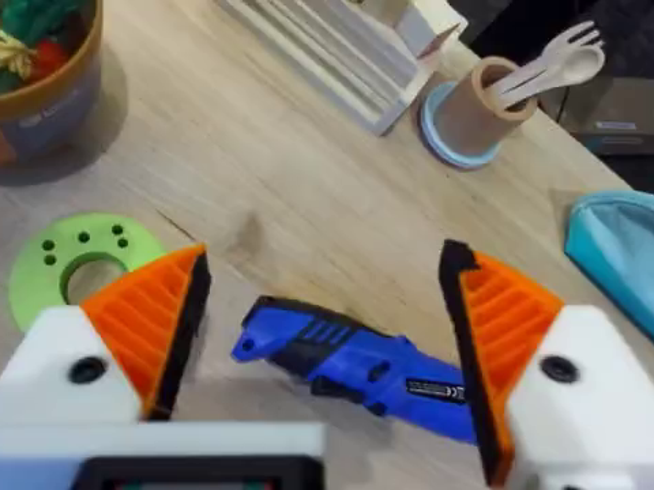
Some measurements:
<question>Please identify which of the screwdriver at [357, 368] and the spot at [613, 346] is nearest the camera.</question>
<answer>The spot at [613, 346] is closer to the camera.</answer>
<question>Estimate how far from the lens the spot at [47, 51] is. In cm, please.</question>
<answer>Roughly 25.8 centimetres from the viewpoint.</answer>
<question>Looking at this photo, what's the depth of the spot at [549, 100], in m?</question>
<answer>1.672 metres or so.</answer>
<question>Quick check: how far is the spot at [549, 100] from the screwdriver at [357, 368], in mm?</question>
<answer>Roughly 1641 millimetres.</answer>
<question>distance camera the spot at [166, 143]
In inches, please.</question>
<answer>13.5 inches or so.</answer>
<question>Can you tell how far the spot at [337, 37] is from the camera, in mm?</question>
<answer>Maybe 380 millimetres.</answer>
